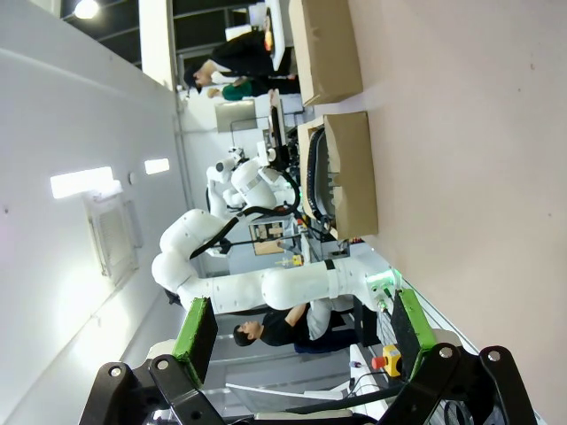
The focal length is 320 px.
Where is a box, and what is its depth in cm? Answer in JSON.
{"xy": [347, 130], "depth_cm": 57.2}
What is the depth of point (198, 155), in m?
5.731
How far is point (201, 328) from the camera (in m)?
0.136
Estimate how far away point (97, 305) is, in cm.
229.4
